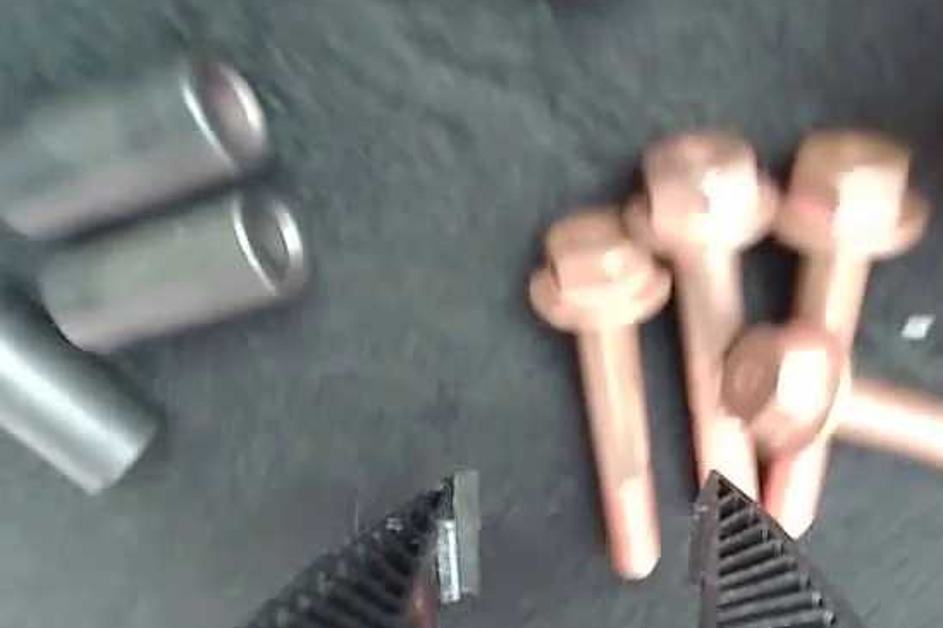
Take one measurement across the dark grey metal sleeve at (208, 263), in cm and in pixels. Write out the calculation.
True size ≈ 4.8 cm
Endpoints: (50, 314), (299, 234)
Apparent size = sqrt((299 - 50)^2 + (314 - 234)^2) = 262 px
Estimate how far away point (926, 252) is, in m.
0.127
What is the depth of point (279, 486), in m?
0.168
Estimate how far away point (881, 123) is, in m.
0.119
